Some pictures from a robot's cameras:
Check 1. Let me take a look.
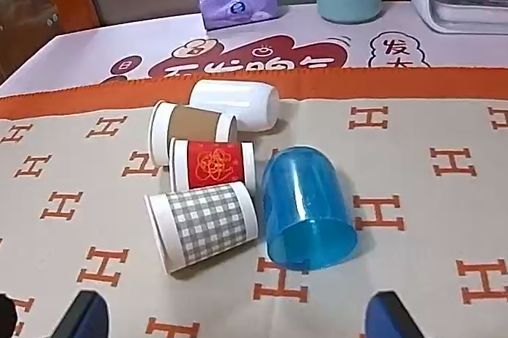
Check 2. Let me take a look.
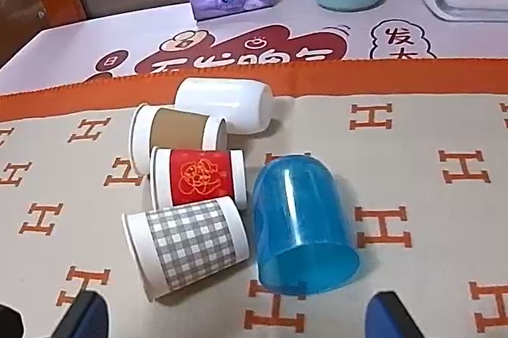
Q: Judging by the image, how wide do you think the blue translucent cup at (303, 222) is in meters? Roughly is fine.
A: A grasp on the blue translucent cup at (303, 222) requires a jaw opening of about 0.07 meters.
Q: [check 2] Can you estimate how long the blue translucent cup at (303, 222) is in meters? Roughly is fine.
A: Measured along its longest side, the blue translucent cup at (303, 222) is about 0.11 meters.
